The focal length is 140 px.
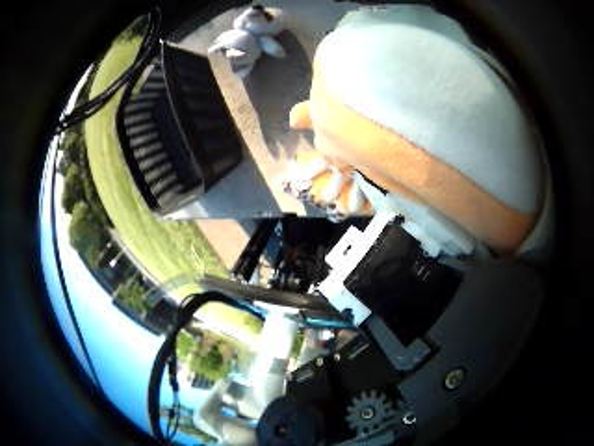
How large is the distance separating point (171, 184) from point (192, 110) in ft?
0.975

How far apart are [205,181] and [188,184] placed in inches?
10.99

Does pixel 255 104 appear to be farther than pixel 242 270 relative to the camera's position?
No

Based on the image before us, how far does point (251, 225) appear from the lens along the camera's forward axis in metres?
1.234

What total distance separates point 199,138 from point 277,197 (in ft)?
0.732

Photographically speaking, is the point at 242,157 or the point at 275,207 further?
the point at 275,207

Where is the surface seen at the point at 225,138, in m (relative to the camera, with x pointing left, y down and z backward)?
(0.135, -0.155, -0.229)

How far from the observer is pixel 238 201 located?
392 millimetres

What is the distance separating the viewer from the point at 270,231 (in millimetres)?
537

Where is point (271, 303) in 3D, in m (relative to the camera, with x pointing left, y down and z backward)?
(0.062, 0.219, -0.329)

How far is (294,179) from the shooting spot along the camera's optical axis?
23.5cm

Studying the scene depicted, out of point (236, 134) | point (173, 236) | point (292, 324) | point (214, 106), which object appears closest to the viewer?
point (214, 106)

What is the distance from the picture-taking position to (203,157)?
17.6cm

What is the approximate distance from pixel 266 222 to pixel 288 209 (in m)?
0.206

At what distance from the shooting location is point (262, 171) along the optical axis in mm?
316

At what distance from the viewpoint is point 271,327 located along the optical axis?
1.037 feet

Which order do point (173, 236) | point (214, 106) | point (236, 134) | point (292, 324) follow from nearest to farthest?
point (214, 106), point (236, 134), point (292, 324), point (173, 236)

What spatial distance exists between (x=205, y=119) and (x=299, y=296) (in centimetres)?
42.8

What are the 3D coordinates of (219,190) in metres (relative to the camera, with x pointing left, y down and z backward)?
(0.221, -0.084, -0.377)

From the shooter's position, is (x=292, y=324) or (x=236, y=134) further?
(x=292, y=324)

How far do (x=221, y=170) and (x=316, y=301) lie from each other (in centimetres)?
35.3

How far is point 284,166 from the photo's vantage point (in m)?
0.299

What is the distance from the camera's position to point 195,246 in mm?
1739
